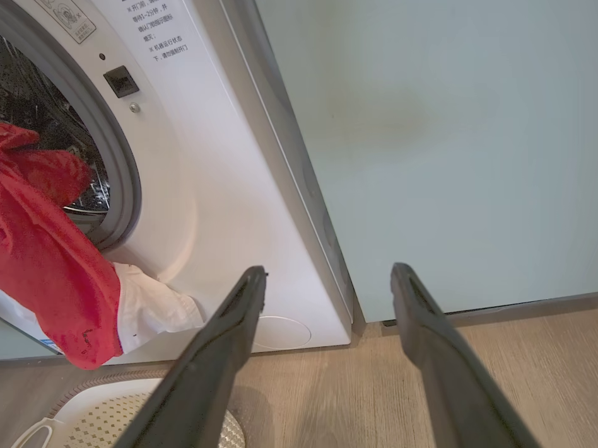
farthest of pixel [71, 59] and pixel [28, 142]: Pixel [28, 142]
measured depth of the white washing machine at [199, 185]: 32 cm
the red clothes at [36, 248] z-depth: 35 cm
